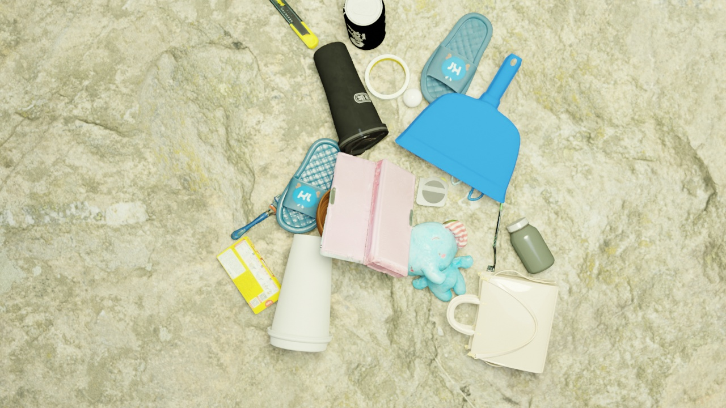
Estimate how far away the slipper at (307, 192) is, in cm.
107.8
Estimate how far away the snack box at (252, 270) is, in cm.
110.7
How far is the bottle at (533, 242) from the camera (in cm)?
105.5
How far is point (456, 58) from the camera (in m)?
1.035
